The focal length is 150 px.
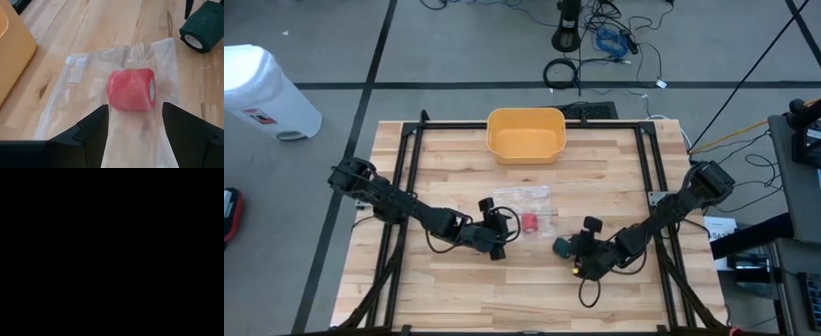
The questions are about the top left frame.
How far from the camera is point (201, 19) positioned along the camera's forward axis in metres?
0.20

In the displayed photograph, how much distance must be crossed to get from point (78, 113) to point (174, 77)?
159 mm

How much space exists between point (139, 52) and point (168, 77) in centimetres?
7.2

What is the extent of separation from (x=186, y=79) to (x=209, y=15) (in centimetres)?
9.2

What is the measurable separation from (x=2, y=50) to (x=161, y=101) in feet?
0.91

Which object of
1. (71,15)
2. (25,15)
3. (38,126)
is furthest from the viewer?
(25,15)

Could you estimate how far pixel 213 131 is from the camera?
63mm

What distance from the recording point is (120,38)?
30.2cm

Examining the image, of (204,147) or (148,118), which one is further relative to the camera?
(148,118)

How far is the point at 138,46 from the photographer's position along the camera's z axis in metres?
0.28

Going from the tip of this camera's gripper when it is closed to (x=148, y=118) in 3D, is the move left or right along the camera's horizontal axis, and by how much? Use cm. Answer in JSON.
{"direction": "right", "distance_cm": 3.4}

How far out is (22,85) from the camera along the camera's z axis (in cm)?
30.8

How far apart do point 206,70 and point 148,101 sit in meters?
0.11

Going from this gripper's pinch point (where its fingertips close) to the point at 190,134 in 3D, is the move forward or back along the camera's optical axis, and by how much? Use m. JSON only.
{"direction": "back", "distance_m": 0.040}

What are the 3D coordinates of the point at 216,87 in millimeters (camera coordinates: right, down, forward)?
(146, 4, 200)

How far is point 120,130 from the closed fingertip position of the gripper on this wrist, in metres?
0.11

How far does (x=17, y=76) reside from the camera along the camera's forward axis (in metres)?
0.31

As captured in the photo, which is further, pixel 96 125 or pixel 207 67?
pixel 207 67

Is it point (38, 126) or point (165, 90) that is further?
point (38, 126)

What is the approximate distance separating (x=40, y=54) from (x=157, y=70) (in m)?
0.26

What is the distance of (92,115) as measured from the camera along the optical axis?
0.08m

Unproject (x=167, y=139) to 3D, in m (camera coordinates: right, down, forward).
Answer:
(0.070, 0.070, 0.185)

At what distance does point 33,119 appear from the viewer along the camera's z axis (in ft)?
0.85

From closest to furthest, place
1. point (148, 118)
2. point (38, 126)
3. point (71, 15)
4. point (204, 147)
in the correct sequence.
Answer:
point (204, 147)
point (148, 118)
point (38, 126)
point (71, 15)

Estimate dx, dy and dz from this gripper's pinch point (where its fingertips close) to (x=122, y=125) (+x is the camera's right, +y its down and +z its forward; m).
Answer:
(-0.003, 0.038, 0.102)

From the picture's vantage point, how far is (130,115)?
21.4 centimetres

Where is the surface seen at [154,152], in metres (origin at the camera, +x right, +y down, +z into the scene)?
(0.053, 0.084, 0.182)
